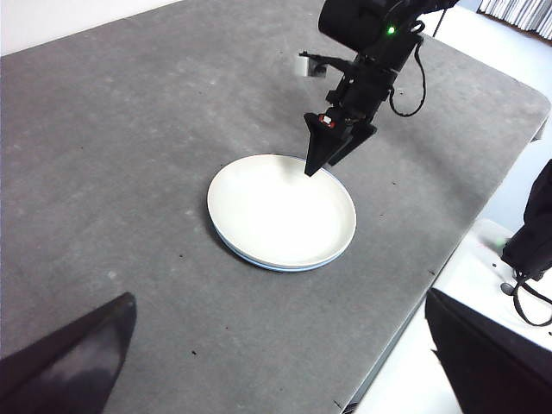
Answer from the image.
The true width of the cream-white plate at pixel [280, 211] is 20.0cm.
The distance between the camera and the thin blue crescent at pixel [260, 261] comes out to 48.6cm.
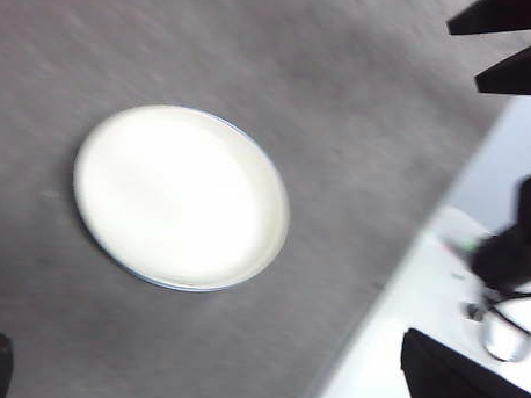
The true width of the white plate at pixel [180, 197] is 20.8cm.
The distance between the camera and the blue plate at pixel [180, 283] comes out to 48.0cm.
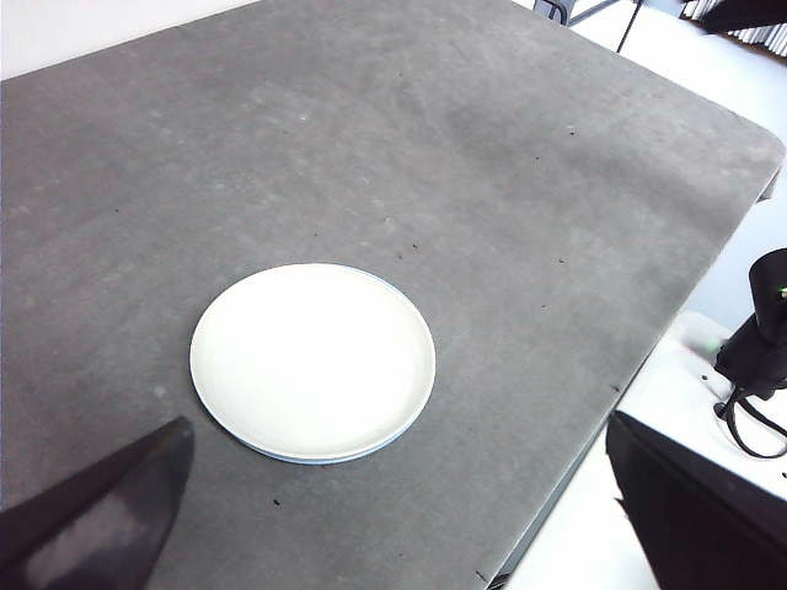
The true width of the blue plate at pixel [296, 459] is 20.9cm.
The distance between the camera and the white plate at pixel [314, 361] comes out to 49.5cm.
